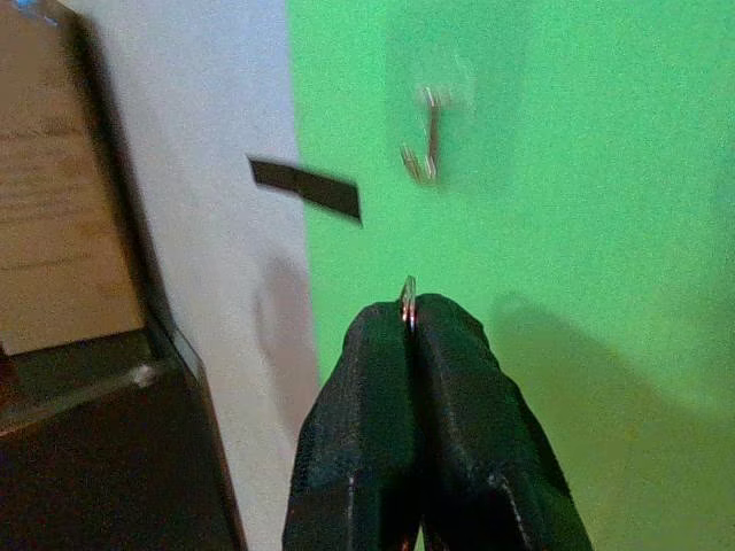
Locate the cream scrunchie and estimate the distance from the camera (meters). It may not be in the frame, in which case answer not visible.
not visible
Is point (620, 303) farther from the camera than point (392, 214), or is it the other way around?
point (392, 214)
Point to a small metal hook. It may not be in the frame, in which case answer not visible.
(432, 140)
